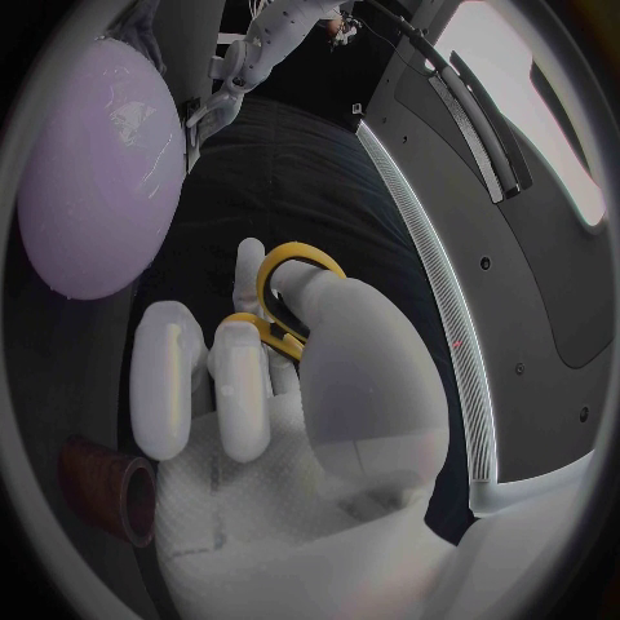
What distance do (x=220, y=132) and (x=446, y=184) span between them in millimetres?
1909

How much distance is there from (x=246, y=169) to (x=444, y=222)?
1532 millimetres

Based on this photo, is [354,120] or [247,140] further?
[354,120]

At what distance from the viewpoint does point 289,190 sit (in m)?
1.00

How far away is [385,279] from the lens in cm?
103.5

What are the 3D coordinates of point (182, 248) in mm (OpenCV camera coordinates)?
(-537, -213, 635)

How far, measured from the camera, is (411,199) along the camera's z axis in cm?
136.1

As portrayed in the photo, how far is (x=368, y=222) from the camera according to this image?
1.21 m

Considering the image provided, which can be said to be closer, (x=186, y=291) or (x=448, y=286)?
(x=186, y=291)

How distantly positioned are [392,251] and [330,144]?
123.6cm

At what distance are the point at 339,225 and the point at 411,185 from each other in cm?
103.5

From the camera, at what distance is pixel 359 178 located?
4.790 ft

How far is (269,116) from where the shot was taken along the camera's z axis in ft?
4.71

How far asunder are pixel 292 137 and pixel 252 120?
444 mm

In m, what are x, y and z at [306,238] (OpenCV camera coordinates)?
(0.009, -0.304, 0.902)

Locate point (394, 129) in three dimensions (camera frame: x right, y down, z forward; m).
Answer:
(1.053, -1.692, 1.470)

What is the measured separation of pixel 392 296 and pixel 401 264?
33.1 cm

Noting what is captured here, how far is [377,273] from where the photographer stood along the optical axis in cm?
102.7

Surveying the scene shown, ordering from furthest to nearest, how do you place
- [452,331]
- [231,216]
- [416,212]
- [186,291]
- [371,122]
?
[371,122] → [416,212] → [452,331] → [231,216] → [186,291]

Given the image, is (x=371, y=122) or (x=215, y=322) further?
(x=371, y=122)

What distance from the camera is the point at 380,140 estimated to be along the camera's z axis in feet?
5.54

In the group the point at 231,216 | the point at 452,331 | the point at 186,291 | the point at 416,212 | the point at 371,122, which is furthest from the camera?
the point at 371,122

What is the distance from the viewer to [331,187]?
1.20 m
